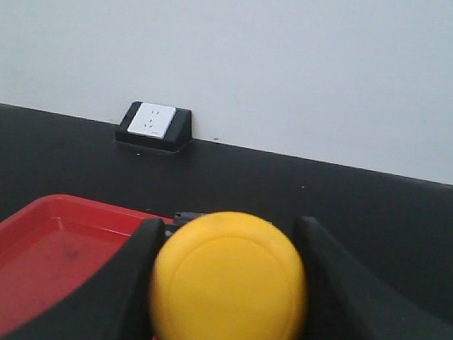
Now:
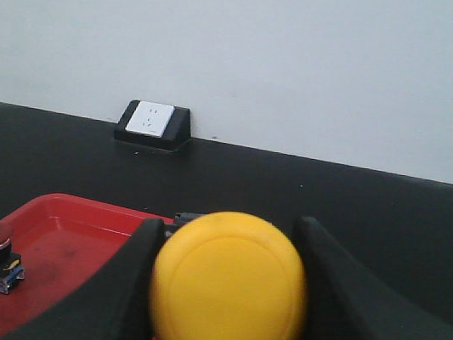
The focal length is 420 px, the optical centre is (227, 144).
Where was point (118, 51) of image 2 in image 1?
[120, 53]
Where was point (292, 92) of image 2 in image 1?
[293, 93]
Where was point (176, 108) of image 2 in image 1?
[178, 109]
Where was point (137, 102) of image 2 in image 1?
[138, 103]
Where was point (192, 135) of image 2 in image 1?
[193, 136]
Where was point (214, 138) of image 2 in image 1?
[216, 139]
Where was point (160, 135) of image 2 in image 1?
[161, 136]
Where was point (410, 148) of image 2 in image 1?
[410, 149]
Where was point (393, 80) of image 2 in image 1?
[393, 81]
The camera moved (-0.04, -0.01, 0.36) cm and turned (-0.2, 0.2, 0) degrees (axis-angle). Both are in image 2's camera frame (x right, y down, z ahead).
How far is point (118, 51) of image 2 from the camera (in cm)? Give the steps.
Same point in image 1: (120, 53)
Lens distortion: small
With the camera's turn undone = (120, 53) rotated by (0.2, -0.2, 0) degrees = (118, 51)
Parallax in x = 118 - 118 = 0 px, too small to triangulate
Estimated depth ≈ 95.5 cm
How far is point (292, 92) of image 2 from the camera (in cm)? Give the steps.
Same point in image 1: (293, 93)
Lens distortion: small
With the camera's turn undone = (293, 93) rotated by (0.2, -0.2, 0) degrees = (292, 92)
Parallax in x = 292 - 292 = 0 px, too small to triangulate
Estimated depth ≈ 85.5 cm
